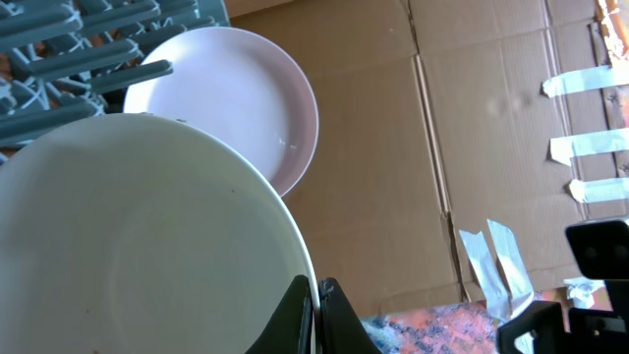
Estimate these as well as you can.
Measured from the camera, the spot at pixel (271, 14) is 76.5 cm away.
Between the spot at pixel (212, 41) and the spot at pixel (428, 272), the one that lies farther from the camera is the spot at pixel (428, 272).
In terms of distance to the camera, between the spot at pixel (415, 301) and the pink plate near (246, 98) the larger belongs to the spot at pixel (415, 301).
The spot at pixel (567, 50) has a depth from the camera of 72.1 cm.
Measured from the camera, the spot at pixel (378, 139) is 76.2 cm away.
The spot at pixel (490, 290) lies at roughly 75.0 cm from the camera.
